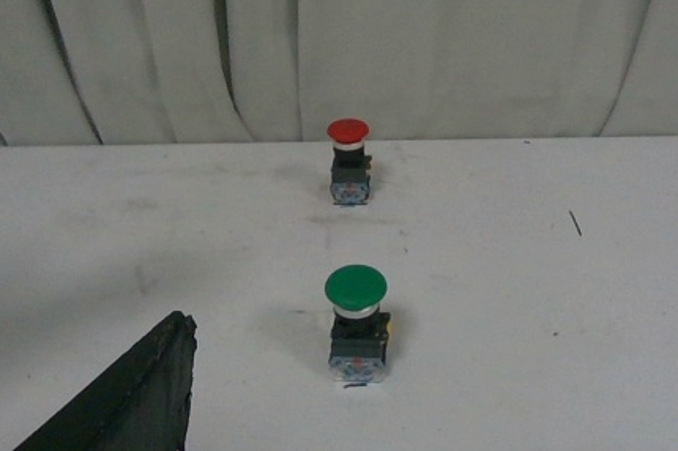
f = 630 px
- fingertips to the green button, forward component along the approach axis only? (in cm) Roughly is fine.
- About 21 centimetres.
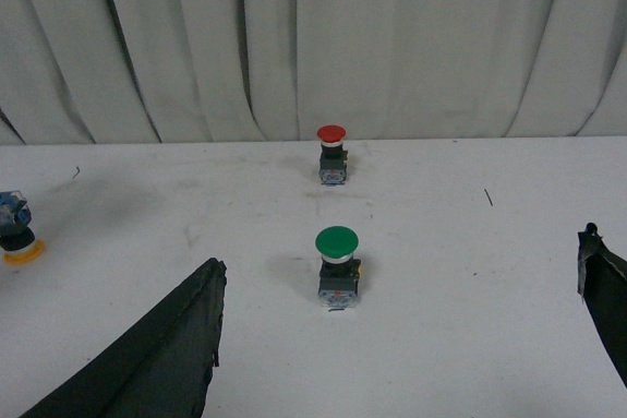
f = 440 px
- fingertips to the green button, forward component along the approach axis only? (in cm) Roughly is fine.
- About 21 centimetres.
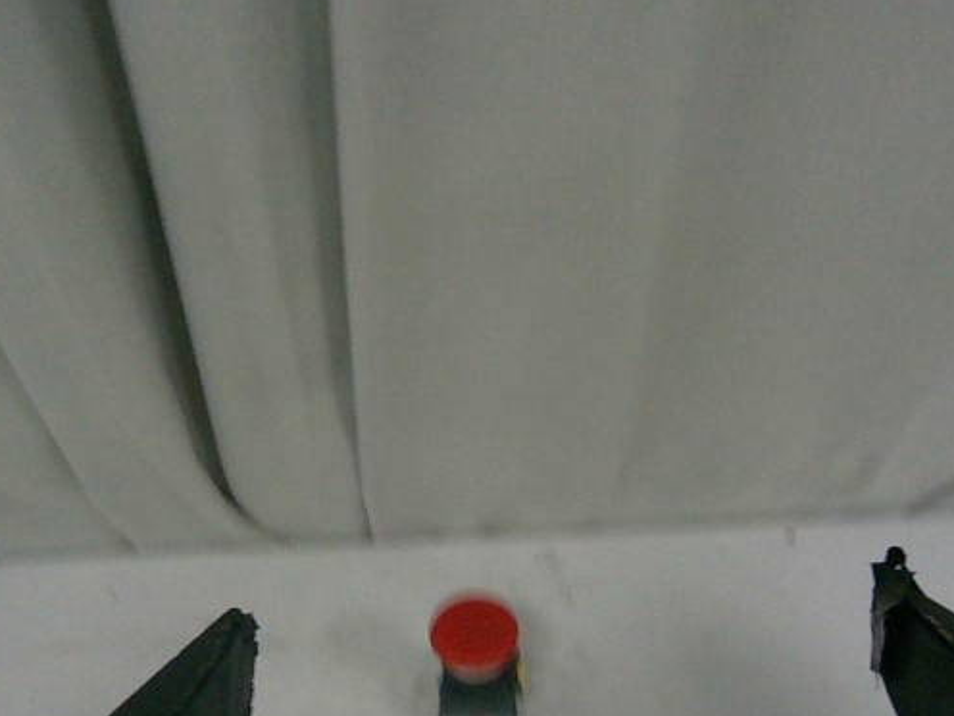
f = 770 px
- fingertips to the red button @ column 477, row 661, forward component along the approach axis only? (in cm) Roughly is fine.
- About 15 centimetres.
